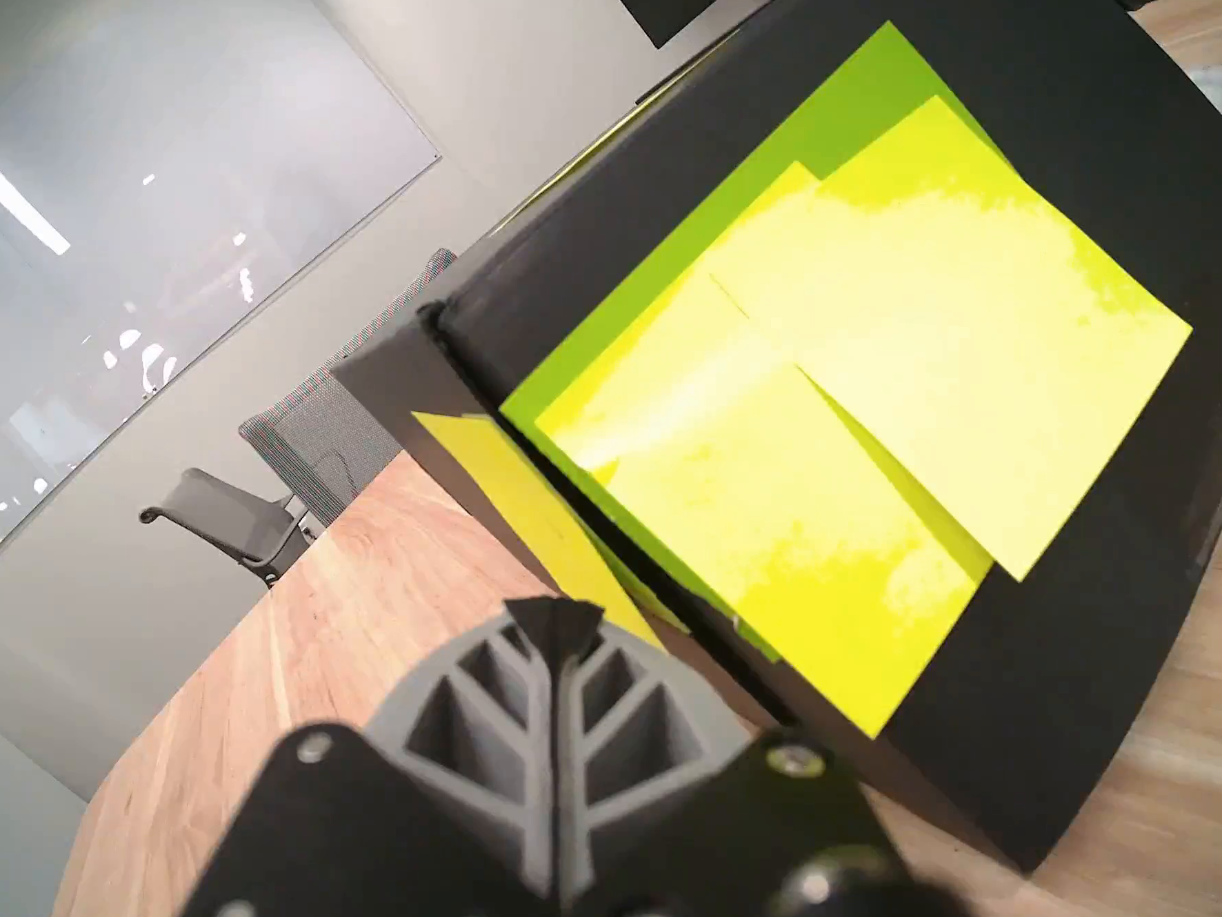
> Tell me how far into the scene the box near x=1024, y=702 sits, measured from the camera. (in cm) Answer in JSON.
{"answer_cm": 11}
> Tell me how far into the scene the yellow-green sticky note near x=950, y=308 sits, measured from the camera. (in cm) Answer in JSON.
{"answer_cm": 12}
> I'm curious how wide the yellow-green sticky note near x=950, y=308 is. (in cm) Answer in JSON.
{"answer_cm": 7}
